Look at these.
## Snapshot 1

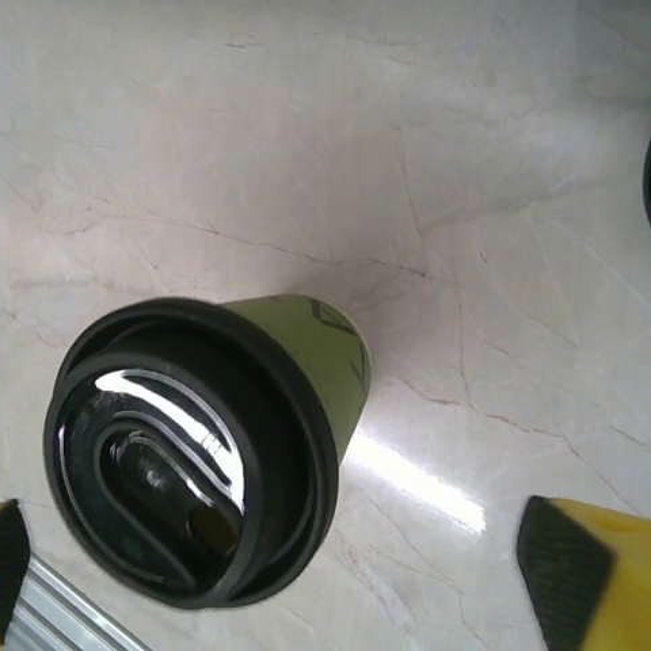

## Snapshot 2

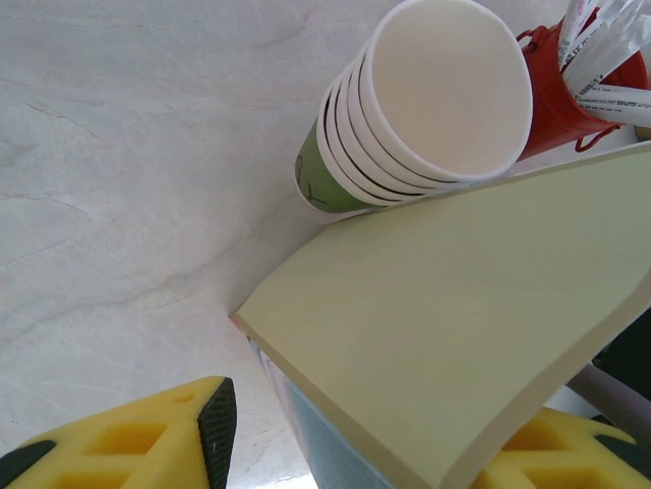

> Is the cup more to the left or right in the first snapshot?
left
